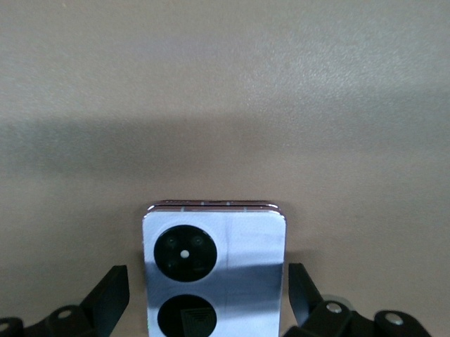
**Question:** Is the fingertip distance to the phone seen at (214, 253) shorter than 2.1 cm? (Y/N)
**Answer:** N.

